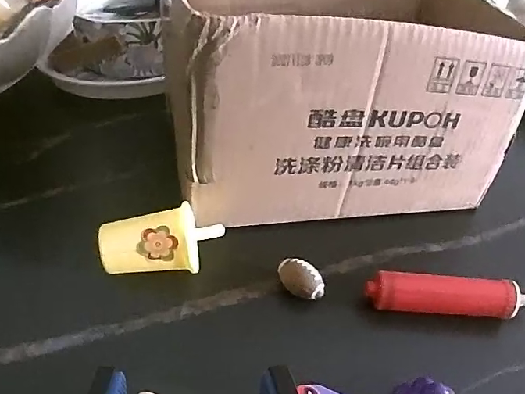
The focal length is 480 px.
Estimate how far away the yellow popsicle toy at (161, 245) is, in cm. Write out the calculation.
Real size: about 3.4 cm
Endpoints: (161, 212), (161, 271)
Size in the image = 271 - 212 = 59 px
Distance = focal length * real size / size in the image = 480 * 3.4 / 59 = 27.7 cm
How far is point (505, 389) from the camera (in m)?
0.238
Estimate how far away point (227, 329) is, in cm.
27.4
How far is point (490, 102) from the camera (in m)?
0.252
